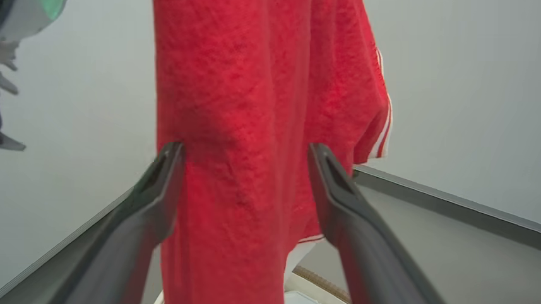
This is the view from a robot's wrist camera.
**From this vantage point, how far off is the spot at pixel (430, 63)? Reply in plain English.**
Maybe 53.1 cm.

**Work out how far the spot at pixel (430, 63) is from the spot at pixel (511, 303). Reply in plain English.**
Around 42.2 cm.

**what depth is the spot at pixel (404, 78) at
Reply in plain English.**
Estimated at 56.5 cm.

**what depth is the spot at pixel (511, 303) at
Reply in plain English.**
Its depth is about 56.5 cm.

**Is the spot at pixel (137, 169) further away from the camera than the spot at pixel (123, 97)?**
yes

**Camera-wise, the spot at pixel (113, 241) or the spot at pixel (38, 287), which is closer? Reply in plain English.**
That's the spot at pixel (113, 241).

